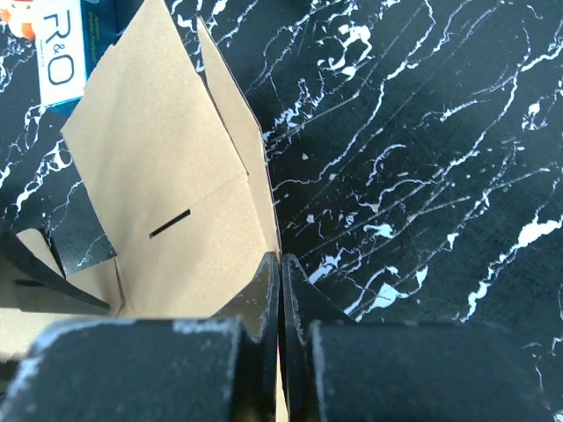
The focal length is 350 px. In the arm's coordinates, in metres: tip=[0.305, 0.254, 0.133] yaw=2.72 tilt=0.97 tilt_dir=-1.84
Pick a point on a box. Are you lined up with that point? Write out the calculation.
Box: pixel (167, 149)
Where the gripper would land if lowered vertically: (318, 251)
Error right in the picture ≈ -0.104 m
Error up in the picture ≈ 0.076 m
Picture right, in the arm's axes = (cos(yaw), sin(yaw)) = (cos(2.72), sin(2.72)) = (-0.912, 0.409)
Picture up, in the arm's axes = (-sin(yaw), cos(yaw)) = (-0.409, -0.912)
Move = error right × picture right + error up × picture up = -0.104 × (-0.912, 0.409) + 0.076 × (-0.409, -0.912) = (0.064, -0.112) m
New position = tip + move = (0.305, 0.254) + (0.064, -0.112) = (0.369, 0.142) m
Length of the move = √(0.064² + (-0.112)²) = 0.129 m
Lined up (within 0.02 m)? 0.129 ≥ 0.02, so no
